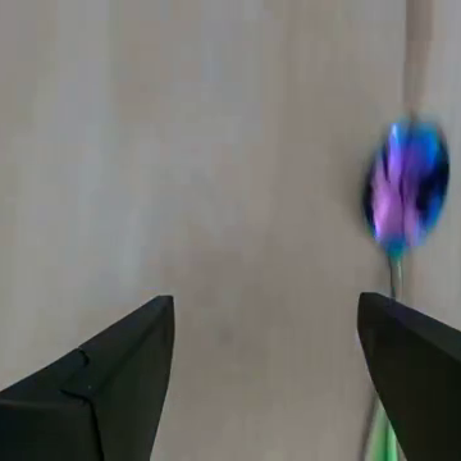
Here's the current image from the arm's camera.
- Image up/down needed from the gripper's centerline for the iridescent spoon: Up.
- tool tip to the iridescent spoon along axis: 2.5 inches.
- the iridescent spoon L/R of the fingertips: Right.
